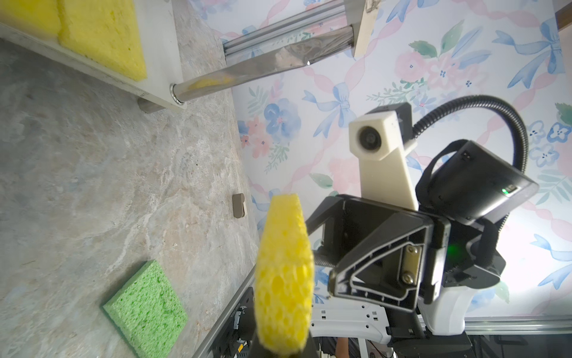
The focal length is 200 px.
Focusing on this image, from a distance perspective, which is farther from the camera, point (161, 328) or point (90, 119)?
point (161, 328)

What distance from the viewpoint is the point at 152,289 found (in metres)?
0.275

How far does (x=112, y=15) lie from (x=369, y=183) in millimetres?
314

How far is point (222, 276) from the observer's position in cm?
47.0

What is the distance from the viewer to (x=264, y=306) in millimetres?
60

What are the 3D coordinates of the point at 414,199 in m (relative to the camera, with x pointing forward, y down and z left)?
(0.169, 0.012, -0.113)

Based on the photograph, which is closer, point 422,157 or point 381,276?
point 381,276

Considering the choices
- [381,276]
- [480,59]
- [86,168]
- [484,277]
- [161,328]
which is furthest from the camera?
[480,59]

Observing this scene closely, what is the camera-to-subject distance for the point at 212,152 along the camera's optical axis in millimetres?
508

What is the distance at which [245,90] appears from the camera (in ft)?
2.498

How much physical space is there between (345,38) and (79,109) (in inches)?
13.20

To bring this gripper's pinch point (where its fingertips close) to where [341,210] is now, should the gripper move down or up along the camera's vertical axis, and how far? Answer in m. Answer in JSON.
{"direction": "up", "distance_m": 0.026}

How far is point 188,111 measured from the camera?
0.442 m

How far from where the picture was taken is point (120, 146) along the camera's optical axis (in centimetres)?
28.3

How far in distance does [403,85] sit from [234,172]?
0.594 m

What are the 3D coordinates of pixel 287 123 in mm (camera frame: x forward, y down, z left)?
(735, -208, -24)

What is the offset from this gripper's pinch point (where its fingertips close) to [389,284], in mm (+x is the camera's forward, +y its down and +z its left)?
(57, 20, -83)

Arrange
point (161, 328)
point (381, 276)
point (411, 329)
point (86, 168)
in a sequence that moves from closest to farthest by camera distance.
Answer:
point (381, 276) → point (86, 168) → point (161, 328) → point (411, 329)

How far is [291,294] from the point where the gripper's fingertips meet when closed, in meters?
0.041

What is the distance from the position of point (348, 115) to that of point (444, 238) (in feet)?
1.976

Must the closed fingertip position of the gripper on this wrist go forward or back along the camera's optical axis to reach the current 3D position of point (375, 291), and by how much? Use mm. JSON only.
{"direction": "forward", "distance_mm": 45}

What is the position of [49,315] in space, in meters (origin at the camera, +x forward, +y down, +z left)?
(0.189, 0.116, 0.221)

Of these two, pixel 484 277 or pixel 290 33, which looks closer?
pixel 484 277

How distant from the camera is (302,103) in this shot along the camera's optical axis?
71.8 centimetres

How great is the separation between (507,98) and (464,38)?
20.6 cm

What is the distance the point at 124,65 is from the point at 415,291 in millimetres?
340

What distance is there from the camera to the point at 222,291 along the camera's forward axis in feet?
1.502
